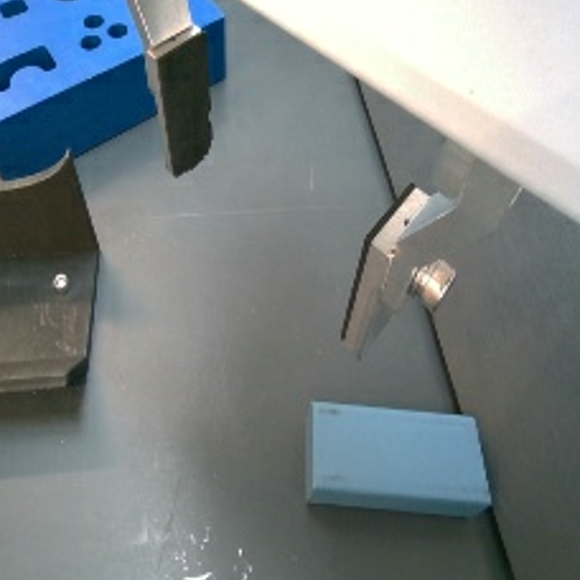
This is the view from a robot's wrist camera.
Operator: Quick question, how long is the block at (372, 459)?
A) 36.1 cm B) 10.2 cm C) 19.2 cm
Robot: B) 10.2 cm
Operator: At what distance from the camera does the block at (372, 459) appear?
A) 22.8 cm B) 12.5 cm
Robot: A) 22.8 cm
